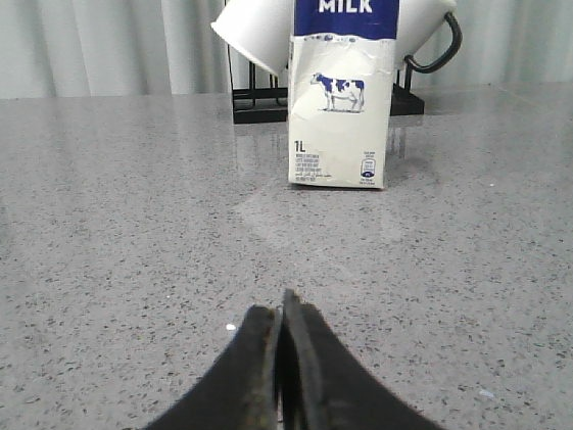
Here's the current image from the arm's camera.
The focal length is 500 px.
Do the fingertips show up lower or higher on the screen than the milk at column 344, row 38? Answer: lower
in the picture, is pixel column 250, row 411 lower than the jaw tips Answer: yes
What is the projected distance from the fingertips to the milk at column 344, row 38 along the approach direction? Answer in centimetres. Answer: 26.5 centimetres
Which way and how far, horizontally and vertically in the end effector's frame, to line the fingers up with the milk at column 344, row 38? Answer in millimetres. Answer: right by 49 millimetres; up by 70 millimetres
